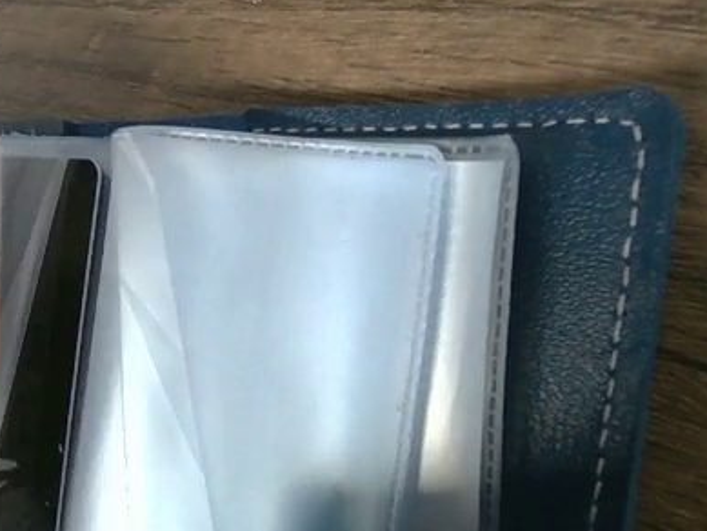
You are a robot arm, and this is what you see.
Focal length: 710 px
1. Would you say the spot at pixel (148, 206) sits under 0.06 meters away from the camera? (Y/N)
N
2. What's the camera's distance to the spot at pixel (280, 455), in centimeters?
9.3 centimeters
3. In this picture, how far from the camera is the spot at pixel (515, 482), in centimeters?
8.2 centimeters
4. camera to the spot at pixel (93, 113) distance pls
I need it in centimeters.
13.1 centimeters
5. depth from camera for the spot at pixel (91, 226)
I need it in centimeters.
11.2 centimeters
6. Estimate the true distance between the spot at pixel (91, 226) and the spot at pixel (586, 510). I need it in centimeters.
8.2 centimeters
